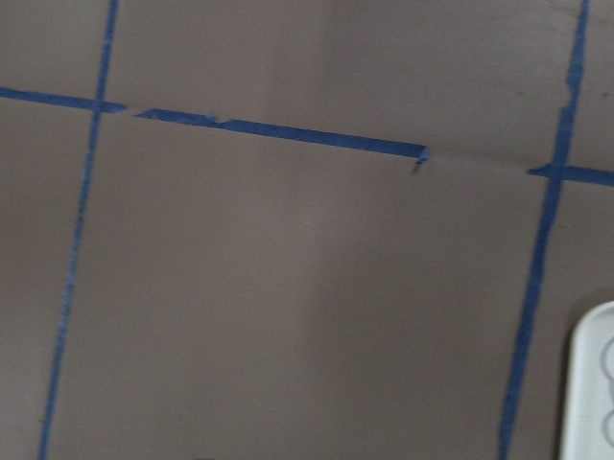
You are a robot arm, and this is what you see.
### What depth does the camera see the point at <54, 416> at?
16.9 inches.

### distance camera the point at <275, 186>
14.6 inches.

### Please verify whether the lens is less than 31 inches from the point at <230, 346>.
Yep.

